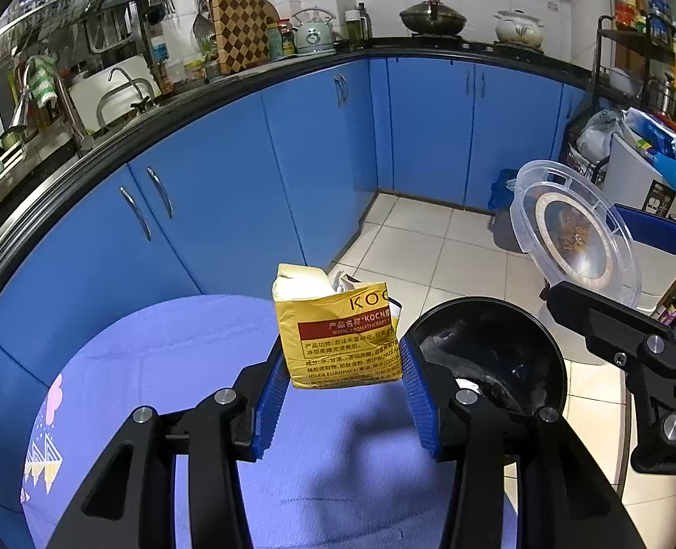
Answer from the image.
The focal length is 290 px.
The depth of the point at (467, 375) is 47.2cm.
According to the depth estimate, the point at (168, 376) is 24.7cm from the camera.
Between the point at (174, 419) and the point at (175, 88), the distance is 109.0cm.
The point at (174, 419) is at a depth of 6.8cm.
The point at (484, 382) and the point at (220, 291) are 60.5cm apart.
